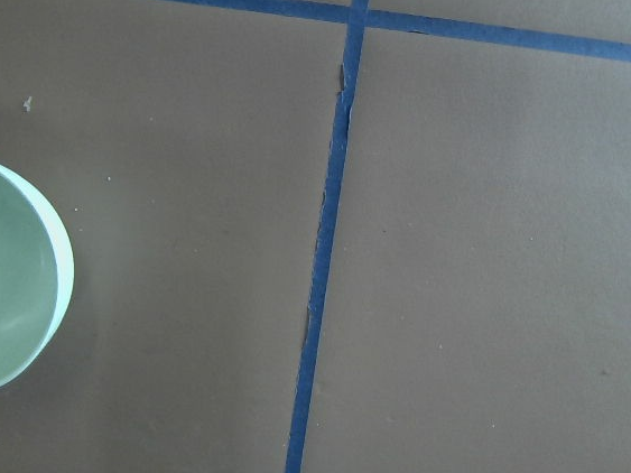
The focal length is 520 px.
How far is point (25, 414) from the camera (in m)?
0.335
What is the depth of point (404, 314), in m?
0.320
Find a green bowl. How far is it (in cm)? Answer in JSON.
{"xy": [10, 248], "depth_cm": 31.3}
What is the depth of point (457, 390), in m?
0.324
